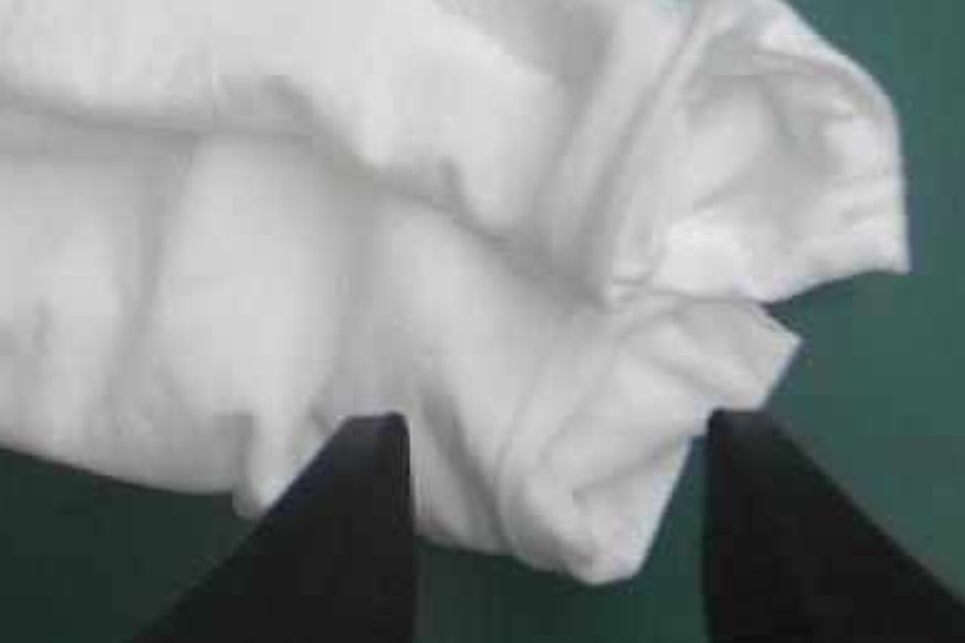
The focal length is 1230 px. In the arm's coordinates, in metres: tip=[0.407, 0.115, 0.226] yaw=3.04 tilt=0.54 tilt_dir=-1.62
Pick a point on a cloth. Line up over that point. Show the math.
Cloth: at (141, 178)
Where the gripper would land: (552, 454)
Offset right in the image ≈ -0.083 m
Offset up in the image ≈ 0.053 m
Image right, in the arm's axes = (cos(yaw), sin(yaw)) = (cos(3.04), sin(3.04)) = (-0.995, 0.101)
Image up, in the arm's axes = (-sin(yaw), cos(yaw)) = (-0.101, -0.995)
Move = offset right × image right + offset up × image up = -0.083 × (-0.995, 0.101) + 0.053 × (-0.101, -0.995) = (0.077, -0.061) m
New position = tip + move = (0.407, 0.115) + (0.077, -0.061) = (0.484, 0.054) m
Distance to move = √(0.077² + (-0.061)²) = 0.098 m
Already lined up (within 0.02 m)? 0.098 ≥ 0.02, so no
